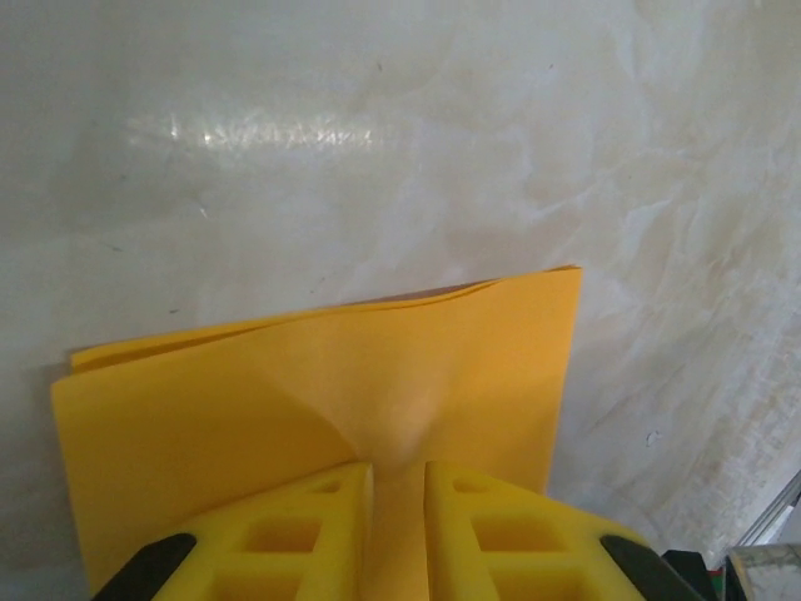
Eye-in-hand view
Query: Where is the orange sheet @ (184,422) left-right relative to the gripper fingers, and how far?
A) left: 2.8 centimeters
B) right: 2.8 centimeters
Result: A)
Query: Please tell me how far I should go up or down in the end effector's frame to center on the orange sheet.
A) down: 2.9 centimeters
B) up: 2.9 centimeters
Result: B)
Query: What distance is the orange sheet from the camera at?
A) 0.7 centimeters
B) 1.5 centimeters
C) 3.1 centimeters
D) 6.5 centimeters
Result: D)
